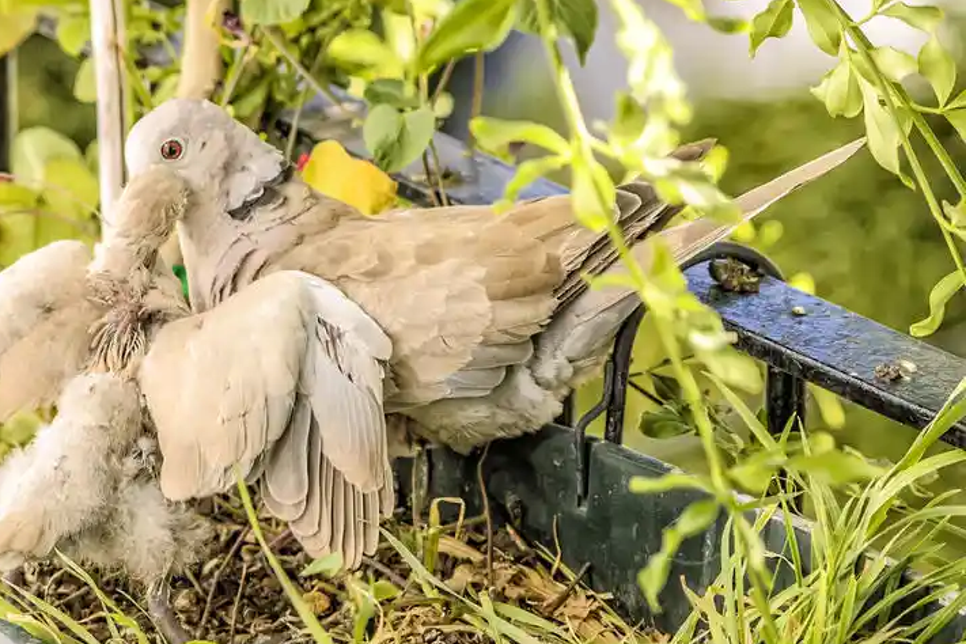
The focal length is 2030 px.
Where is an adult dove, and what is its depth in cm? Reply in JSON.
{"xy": [430, 268], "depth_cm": 73.8}
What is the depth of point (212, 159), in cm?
76.8
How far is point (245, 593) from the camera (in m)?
0.780
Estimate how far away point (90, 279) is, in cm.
72.3
